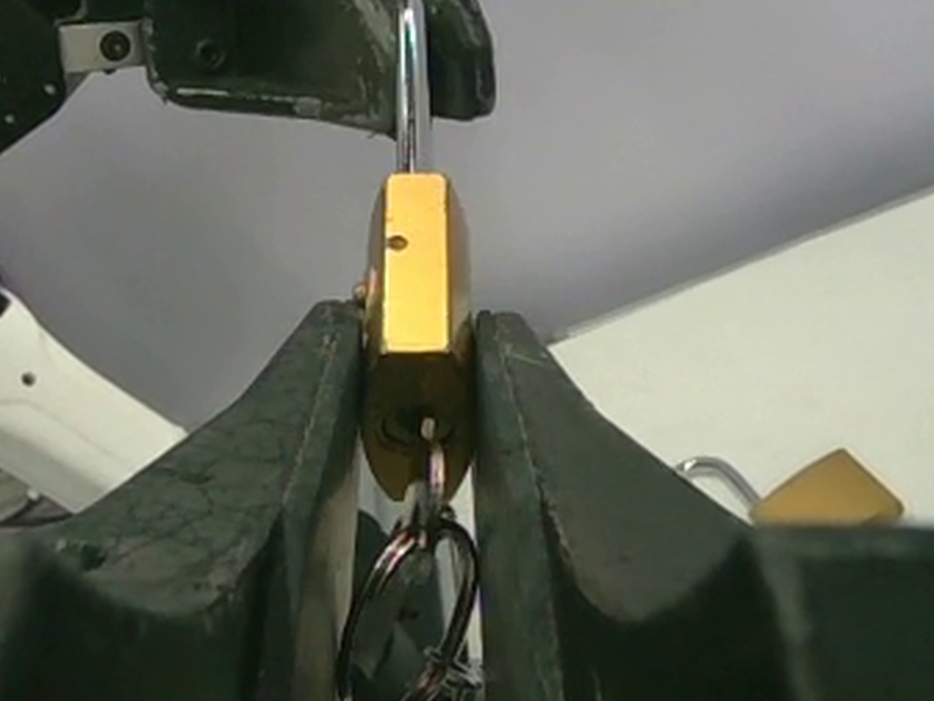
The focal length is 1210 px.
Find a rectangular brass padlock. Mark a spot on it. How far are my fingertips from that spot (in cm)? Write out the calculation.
Where the fingertips would meet: at (415, 331), depth ≈ 14.9 cm
Rectangular brass padlock: at (419, 308), depth ≈ 13.0 cm
Forward = object depth − fingertip depth = 13.0 − 14.9 = -1.9 cm
Right of the fingertips ≈ 0.1 cm
Down from the fingertips ≈ -0.5 cm
Distance = √(forward² + right² + down²) = √((-1.9)² + 0.1² + (-0.5)²) = 2.0 cm
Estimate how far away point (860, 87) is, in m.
0.820
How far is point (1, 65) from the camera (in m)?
0.351
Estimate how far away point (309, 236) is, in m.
0.850
